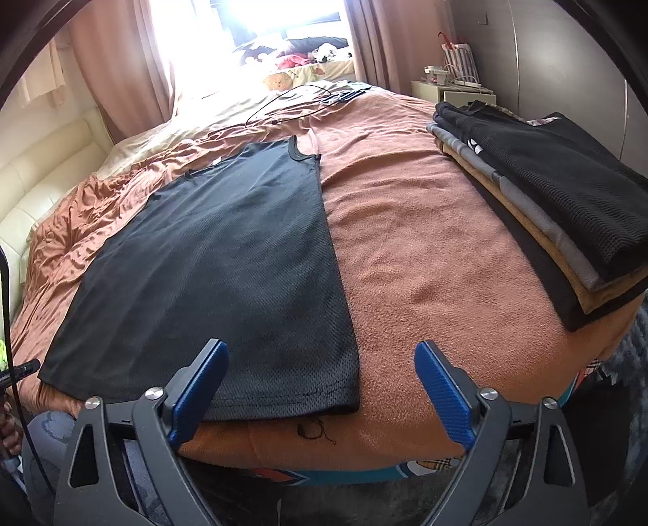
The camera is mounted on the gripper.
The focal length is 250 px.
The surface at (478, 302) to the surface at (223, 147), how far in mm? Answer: 690 mm
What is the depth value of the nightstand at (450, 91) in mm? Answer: 1034 mm
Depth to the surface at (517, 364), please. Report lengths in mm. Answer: 121 mm
